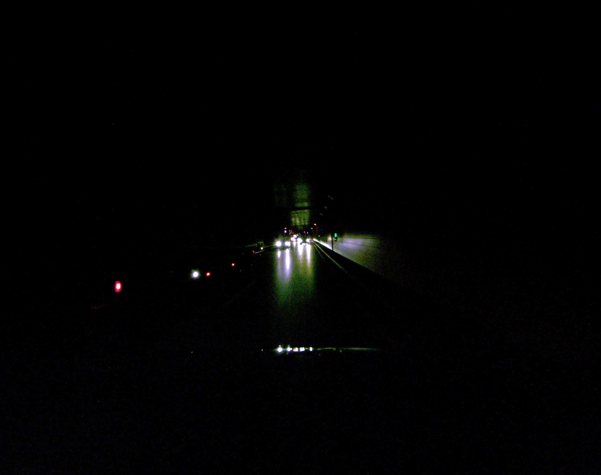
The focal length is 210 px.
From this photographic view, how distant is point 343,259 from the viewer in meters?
12.9

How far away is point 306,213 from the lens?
27.6m

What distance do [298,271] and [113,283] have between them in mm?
8030

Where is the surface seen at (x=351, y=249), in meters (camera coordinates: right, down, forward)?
(2.61, 0.50, 11.06)

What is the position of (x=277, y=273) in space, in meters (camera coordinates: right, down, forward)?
(-1.13, 1.58, 10.00)

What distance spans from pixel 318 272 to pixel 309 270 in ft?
3.60

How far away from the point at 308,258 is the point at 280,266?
150 inches

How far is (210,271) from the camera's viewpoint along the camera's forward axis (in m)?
5.42

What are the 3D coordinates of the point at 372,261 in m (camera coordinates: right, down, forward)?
(2.53, 0.76, 7.53)

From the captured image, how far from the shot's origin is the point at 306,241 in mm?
43243

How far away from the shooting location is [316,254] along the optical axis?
744 inches

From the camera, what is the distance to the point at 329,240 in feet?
72.1

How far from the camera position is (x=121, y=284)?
278cm

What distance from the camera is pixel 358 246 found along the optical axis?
9.51 m

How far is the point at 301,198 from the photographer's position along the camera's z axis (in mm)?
16370

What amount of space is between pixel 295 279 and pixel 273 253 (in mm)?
14358
